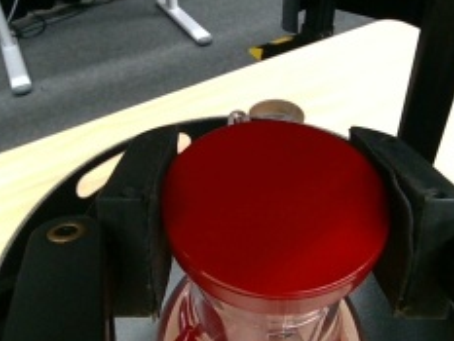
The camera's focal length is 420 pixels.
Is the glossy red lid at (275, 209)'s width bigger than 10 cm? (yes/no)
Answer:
no
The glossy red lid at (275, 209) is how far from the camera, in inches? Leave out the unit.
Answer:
3.1
